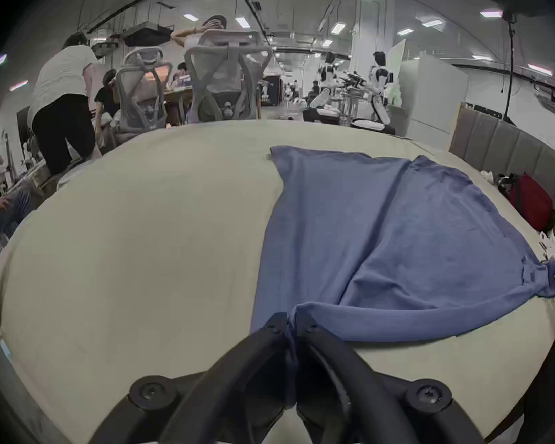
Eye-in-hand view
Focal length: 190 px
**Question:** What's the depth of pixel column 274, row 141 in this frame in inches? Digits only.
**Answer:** 21.7

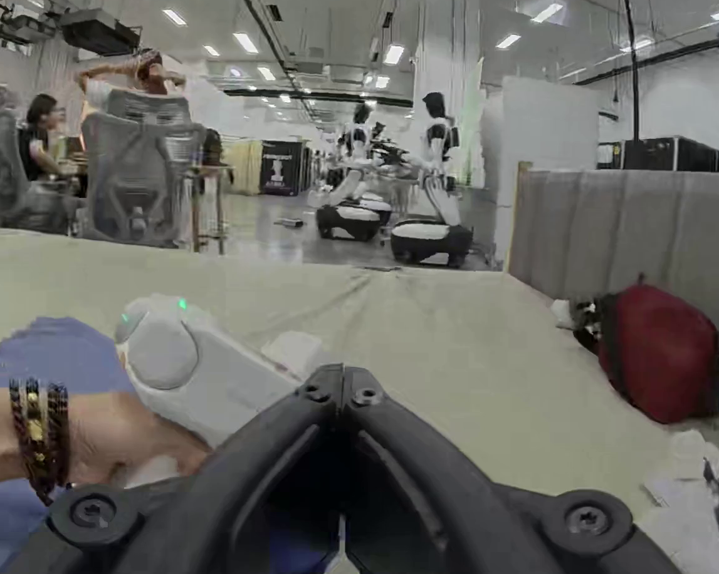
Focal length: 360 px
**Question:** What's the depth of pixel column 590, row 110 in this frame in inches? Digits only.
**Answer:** 101.9

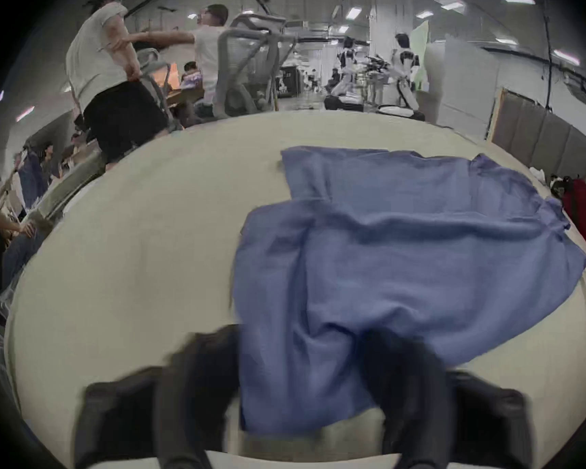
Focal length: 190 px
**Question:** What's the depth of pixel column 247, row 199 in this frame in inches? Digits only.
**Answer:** 8.9

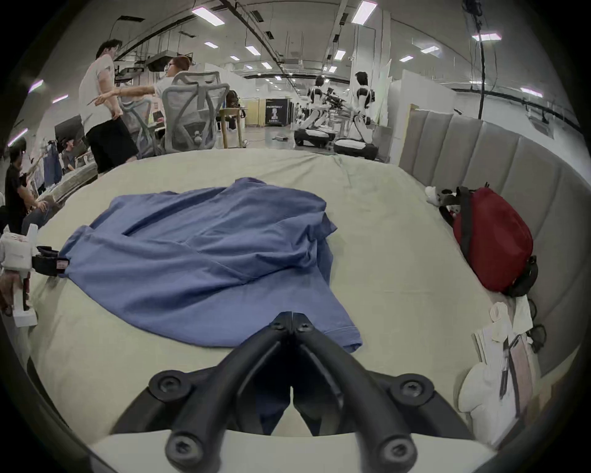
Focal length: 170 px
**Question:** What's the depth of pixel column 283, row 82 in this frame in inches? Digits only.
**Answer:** 205.7

